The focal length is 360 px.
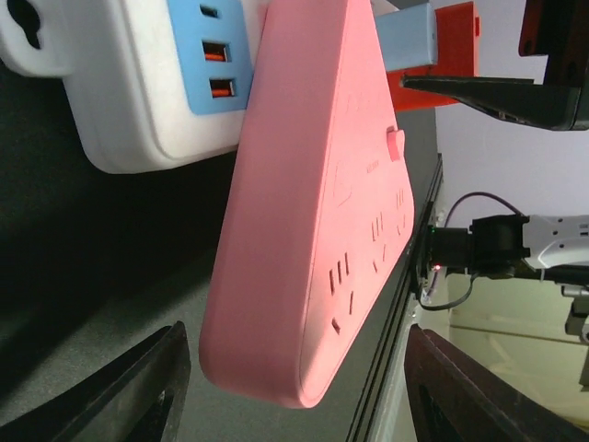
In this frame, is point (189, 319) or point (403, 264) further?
point (403, 264)

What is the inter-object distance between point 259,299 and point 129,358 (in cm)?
3.1

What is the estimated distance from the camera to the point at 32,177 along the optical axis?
0.09 meters

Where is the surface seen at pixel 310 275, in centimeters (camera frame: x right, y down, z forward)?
(0.4, 1.3, 9.0)

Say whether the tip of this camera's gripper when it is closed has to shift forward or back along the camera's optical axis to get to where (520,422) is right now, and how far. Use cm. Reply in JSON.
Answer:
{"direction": "back", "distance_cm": 4.0}

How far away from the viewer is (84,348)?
0.10 m

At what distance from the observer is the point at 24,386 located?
0.285 feet

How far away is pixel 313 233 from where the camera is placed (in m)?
0.09

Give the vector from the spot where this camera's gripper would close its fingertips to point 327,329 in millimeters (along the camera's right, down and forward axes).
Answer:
(8, -4, 3)

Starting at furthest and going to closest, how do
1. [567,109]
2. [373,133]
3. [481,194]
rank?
[481,194], [567,109], [373,133]

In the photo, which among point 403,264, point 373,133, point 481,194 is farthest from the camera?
point 481,194

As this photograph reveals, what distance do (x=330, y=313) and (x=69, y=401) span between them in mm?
63

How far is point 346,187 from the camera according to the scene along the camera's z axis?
0.11m

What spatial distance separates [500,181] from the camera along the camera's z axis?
0.79 m

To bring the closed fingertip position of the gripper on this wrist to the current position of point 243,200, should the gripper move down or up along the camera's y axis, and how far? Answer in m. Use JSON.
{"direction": "up", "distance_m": 0.040}

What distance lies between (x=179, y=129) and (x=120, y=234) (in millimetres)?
41

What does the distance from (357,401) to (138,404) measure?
0.30 metres

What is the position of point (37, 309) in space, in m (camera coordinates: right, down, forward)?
(-0.064, 0.021, 0.089)

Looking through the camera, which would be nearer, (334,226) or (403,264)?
(334,226)

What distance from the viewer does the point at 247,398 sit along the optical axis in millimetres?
172

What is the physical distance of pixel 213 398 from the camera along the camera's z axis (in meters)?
0.15

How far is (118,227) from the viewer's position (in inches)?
4.27

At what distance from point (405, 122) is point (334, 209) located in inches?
16.28

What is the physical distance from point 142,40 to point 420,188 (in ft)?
1.82

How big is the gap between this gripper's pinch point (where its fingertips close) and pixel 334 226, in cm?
3.4

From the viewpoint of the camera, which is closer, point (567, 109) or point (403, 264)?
point (567, 109)

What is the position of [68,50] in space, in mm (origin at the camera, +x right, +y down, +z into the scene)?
(-53, -40, 83)
